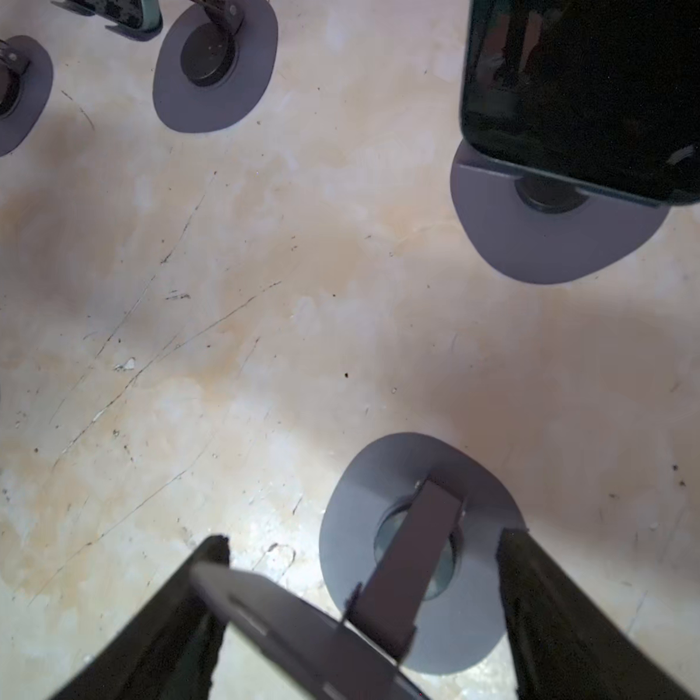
Only counting the approach direction, the stand seen at 549,231 is forward of the fingertip plane by 4 in.
The alignment correction needed for the stand seen at 549,231 in the end effector's frame is 3 in right and 2 in up.
Compared with the jaws, the phone seen at 630,98 is off to the right.
